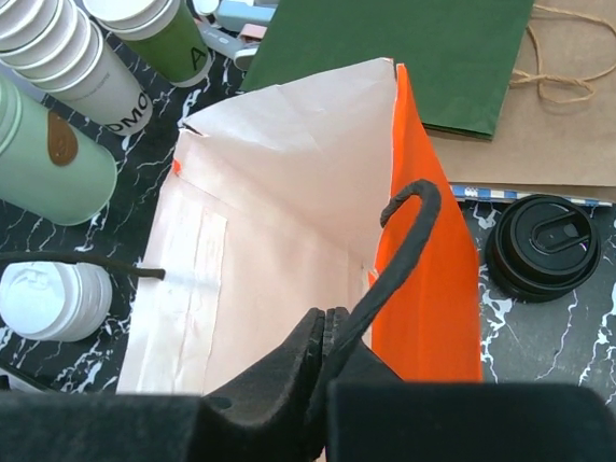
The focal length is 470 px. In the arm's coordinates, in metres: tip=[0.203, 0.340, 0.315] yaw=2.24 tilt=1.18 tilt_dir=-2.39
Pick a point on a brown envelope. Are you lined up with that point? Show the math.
Brown envelope: pixel (563, 151)
Going straight down, the gripper lands at: (406, 374)
Error right in the picture ≈ 0.151 m
Error up in the picture ≈ 0.183 m
Picture right, in the arm's axes = (cos(yaw), sin(yaw)) = (cos(2.24), sin(2.24)) = (-0.620, 0.784)
Picture up, in the arm's axes = (-sin(yaw), cos(yaw)) = (-0.784, -0.620)
Move = error right × picture right + error up × picture up = 0.151 × (-0.620, 0.784) + 0.183 × (-0.784, -0.620) = (-0.237, 0.005) m
New position = tip + move = (0.203, 0.340) + (-0.237, 0.005) = (-0.034, 0.345) m
Distance to move = √((-0.237)² + 0.005²) = 0.237 m
Lined up (within 0.02 m)? 0.237 ≥ 0.02, so no
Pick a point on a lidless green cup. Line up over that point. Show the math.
Lidless green cup: pixel (33, 162)
Going straight down, the gripper lands at: (406, 374)
Error right in the picture ≈ -0.330 m
Error up in the picture ≈ 0.197 m
Picture right, in the arm's axes = (cos(yaw), sin(yaw)) = (cos(2.24), sin(2.24)) = (-0.620, 0.784)
Picture up, in the arm's axes = (-sin(yaw), cos(yaw)) = (-0.784, -0.620)
Move = error right × picture right + error up × picture up = -0.330 × (-0.620, 0.784) + 0.197 × (-0.784, -0.620) = (0.050, -0.381) m
New position = tip + move = (0.203, 0.340) + (0.050, -0.381) = (0.253, -0.041) m
Distance to move = √(0.050² + (-0.381)²) = 0.384 m
Lined up to begin with (within 0.02 m)? 0.384 ≥ 0.02, so no
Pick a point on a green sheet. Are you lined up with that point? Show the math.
Green sheet: pixel (452, 40)
Going straight down, the gripper lands at: (406, 374)
Error right in the picture ≈ 0.066 m
Error up in the picture ≈ 0.311 m
Picture right, in the arm's axes = (cos(yaw), sin(yaw)) = (cos(2.24), sin(2.24)) = (-0.620, 0.784)
Picture up, in the arm's axes = (-sin(yaw), cos(yaw)) = (-0.784, -0.620)
Move = error right × picture right + error up × picture up = 0.066 × (-0.620, 0.784) + 0.311 × (-0.784, -0.620) = (-0.285, -0.141) m
New position = tip + move = (0.203, 0.340) + (-0.285, -0.141) = (-0.082, 0.199) m
Distance to move = √((-0.285)² + (-0.141)²) = 0.318 m
Lined up (within 0.02 m)? 0.318 ≥ 0.02, so no
